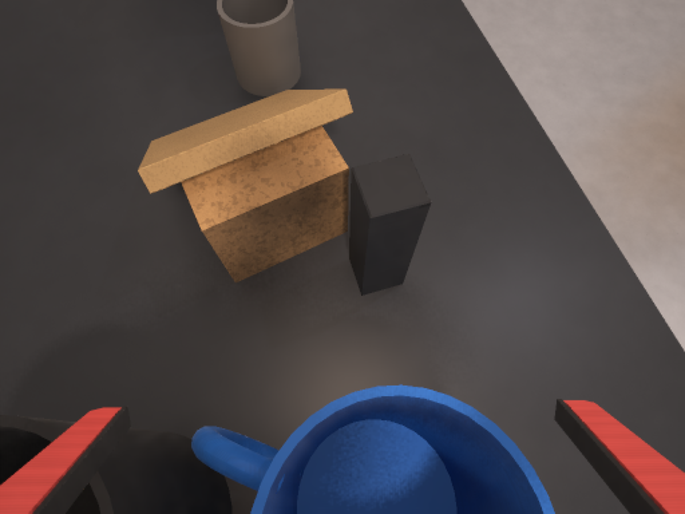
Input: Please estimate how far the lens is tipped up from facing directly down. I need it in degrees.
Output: 25
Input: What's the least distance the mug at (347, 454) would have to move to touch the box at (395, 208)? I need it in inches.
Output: 2.6
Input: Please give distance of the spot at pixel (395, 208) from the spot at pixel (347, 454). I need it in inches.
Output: 5.1
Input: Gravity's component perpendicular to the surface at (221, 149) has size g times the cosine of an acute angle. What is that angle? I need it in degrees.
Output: 49
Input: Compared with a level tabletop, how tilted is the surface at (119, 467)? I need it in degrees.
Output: 90
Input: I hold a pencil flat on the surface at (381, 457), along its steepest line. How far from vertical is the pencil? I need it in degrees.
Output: 90
